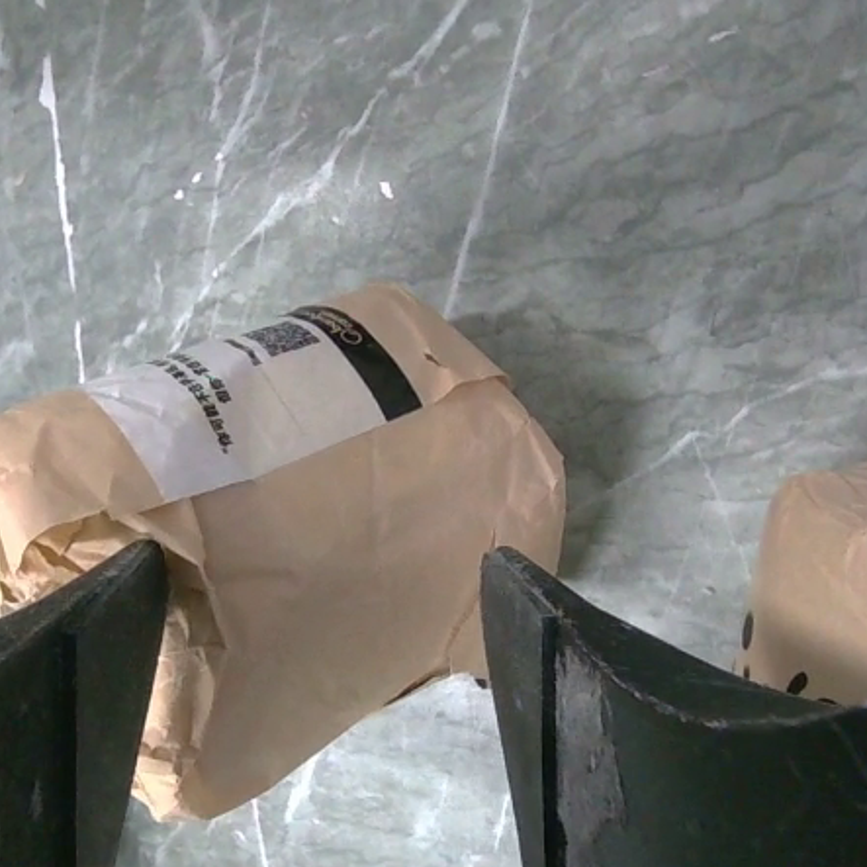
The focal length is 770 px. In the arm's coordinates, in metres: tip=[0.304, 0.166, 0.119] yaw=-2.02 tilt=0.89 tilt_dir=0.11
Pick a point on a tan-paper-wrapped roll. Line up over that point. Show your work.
Tan-paper-wrapped roll: pixel (325, 464)
Spot straight below the gripper: (371, 538)
Gap right in the image ≈ -0.009 m
Gap up in the image ≈ 0.014 m
Image right, in the arm's axes = (cos(yaw), sin(yaw)) = (cos(-2.02), sin(-2.02)) = (-0.434, -0.901)
Image up, in the arm's axes = (-sin(yaw), cos(yaw)) = (0.901, -0.434)
Move = gap right × image right + gap up × image up = -0.009 × (-0.434, -0.901) + 0.014 × (0.901, -0.434) = (0.017, 0.002) m
New position = tip + move = (0.304, 0.166) + (0.017, 0.002) = (0.321, 0.168) m
Distance to move = √(0.017² + 0.002²) = 0.017 m
Lined up before moving (within 0.02 m)? 0.017 < 0.02, so yes
